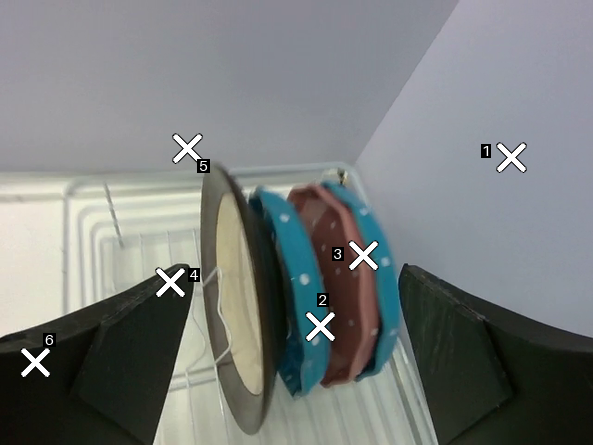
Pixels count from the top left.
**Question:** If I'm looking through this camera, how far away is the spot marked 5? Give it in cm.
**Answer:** Approximately 47.9cm

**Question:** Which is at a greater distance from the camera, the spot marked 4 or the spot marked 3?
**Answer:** The spot marked 3

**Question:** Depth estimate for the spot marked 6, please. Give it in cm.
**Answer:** Approximately 6.2cm

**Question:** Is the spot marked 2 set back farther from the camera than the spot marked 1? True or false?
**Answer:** False

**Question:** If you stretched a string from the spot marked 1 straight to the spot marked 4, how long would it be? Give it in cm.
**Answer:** Approximately 33.9cm

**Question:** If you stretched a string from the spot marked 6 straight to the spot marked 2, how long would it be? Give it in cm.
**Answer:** Approximately 21.4cm

